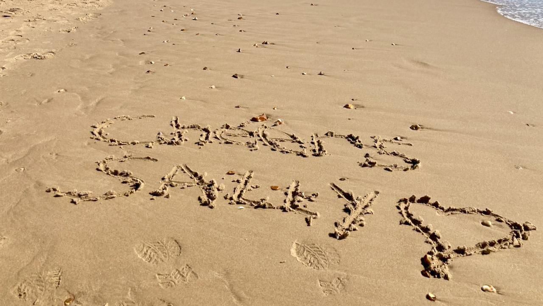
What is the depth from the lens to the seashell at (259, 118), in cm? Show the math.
Edges: (251, 121), (267, 116)
True size across the line of sight ≈ 14.8 cm
Apparent size = sqrt((267 - 251)^2 + (121 - 116)^2) = 17 px
Focal length ≈ 380 px
Depth = focal length * true size / apparent size = 380 * 14.8 / 17 = 330.8 cm
